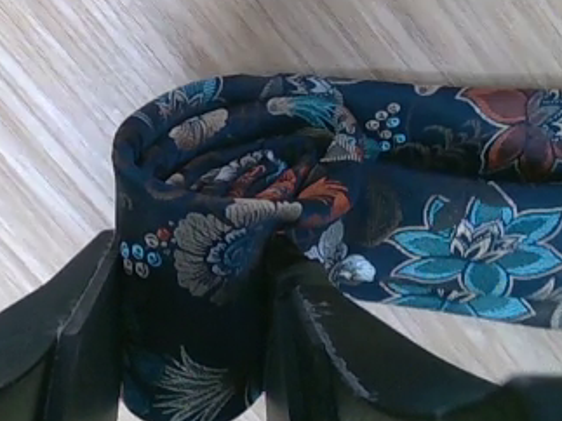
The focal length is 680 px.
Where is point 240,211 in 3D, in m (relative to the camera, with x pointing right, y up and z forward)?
(-0.007, 0.000, 0.116)

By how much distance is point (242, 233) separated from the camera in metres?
0.116

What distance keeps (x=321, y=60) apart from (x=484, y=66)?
39 mm

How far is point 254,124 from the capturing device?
155mm

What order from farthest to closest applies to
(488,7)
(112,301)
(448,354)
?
(448,354) > (488,7) > (112,301)

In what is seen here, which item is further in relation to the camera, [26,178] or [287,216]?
[26,178]

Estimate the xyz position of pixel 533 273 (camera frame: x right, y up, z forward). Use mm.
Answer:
(59, -15, 170)

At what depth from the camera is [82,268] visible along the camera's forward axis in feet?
0.373

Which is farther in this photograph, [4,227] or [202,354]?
[4,227]

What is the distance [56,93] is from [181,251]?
0.255ft

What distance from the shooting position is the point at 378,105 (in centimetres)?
16.5

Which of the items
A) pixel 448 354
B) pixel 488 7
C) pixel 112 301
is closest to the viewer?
pixel 112 301

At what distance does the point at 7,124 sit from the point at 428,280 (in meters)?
0.115

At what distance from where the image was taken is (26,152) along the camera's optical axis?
0.175 metres

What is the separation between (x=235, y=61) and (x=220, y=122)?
0.024m

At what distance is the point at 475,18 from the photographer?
0.165m

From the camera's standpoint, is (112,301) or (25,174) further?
(25,174)

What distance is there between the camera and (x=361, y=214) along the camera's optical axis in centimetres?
16.6

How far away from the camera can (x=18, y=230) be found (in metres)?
0.182

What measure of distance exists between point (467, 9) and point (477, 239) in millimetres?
54

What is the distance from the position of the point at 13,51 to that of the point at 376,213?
100 mm

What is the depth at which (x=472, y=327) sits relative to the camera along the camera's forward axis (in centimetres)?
19.2

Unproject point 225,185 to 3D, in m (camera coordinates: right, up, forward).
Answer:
(-0.012, 0.005, 0.141)
